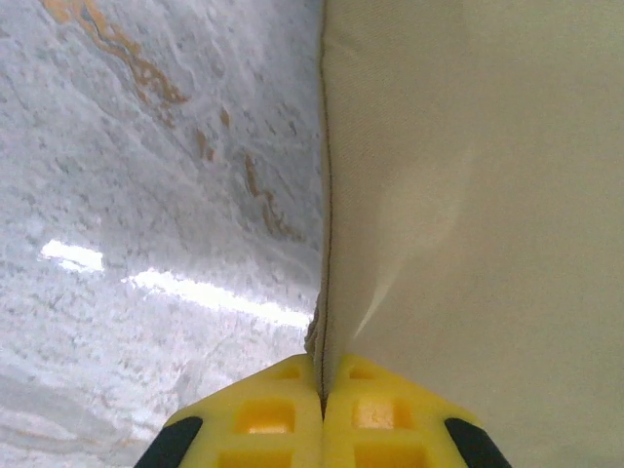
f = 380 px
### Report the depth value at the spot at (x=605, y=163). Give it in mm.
Roughly 145 millimeters

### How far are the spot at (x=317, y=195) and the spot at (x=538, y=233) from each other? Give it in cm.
Roughly 9.3 centimeters

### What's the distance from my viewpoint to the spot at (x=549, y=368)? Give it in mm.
Roughly 177 millimeters

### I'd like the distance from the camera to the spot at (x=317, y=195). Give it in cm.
Roughly 12.2 centimeters

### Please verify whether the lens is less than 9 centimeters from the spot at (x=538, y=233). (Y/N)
N

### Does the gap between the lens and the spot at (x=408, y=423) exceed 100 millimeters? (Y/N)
N

